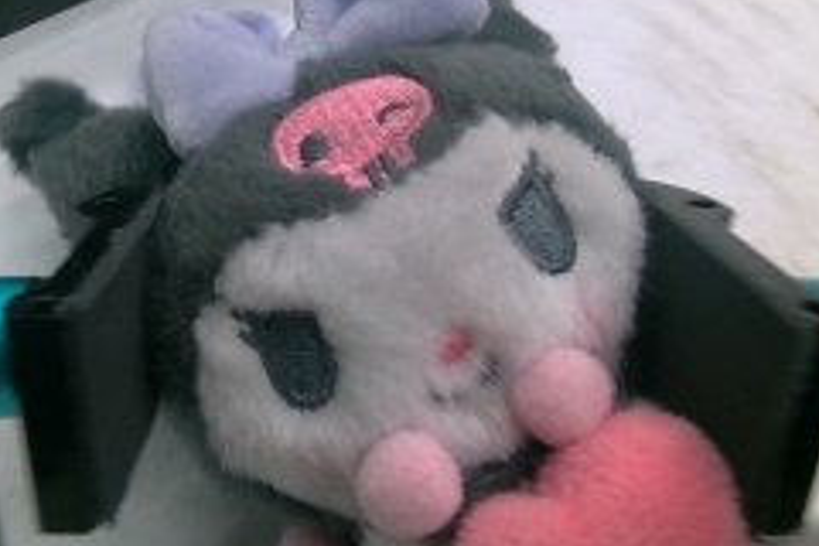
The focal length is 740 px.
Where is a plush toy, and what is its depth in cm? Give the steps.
Pixel: (383, 165)
Edges: (223, 466), (637, 202)
Apparent span = sqrt((637 - 223)^2 + (466 - 202)^2) = 491 px
True span: about 5.6 cm
Distance = focal length * true span / apparent span = 740 * 5.6 / 491 = 8.4 cm
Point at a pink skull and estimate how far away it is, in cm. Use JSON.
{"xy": [346, 131], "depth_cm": 8.4}
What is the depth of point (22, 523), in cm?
10.4
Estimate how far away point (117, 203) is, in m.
0.095
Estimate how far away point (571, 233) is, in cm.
8.2
